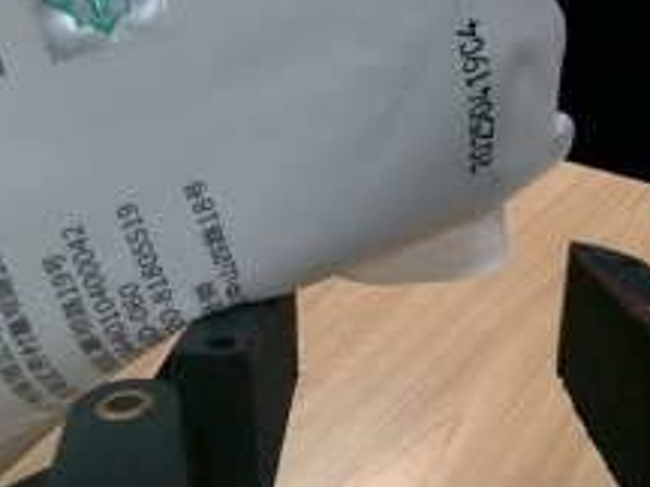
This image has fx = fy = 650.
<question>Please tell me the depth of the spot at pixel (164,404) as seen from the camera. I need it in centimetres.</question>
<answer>6.8 centimetres</answer>
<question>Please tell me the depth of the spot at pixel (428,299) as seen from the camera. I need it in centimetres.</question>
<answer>28.0 centimetres</answer>
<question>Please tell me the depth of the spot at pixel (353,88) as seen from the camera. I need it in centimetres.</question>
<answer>7.6 centimetres</answer>
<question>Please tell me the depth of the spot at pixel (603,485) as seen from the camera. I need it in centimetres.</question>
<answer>19.5 centimetres</answer>
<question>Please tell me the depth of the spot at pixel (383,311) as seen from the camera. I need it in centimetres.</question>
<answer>27.3 centimetres</answer>
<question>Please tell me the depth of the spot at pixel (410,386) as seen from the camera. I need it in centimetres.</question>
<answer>23.6 centimetres</answer>
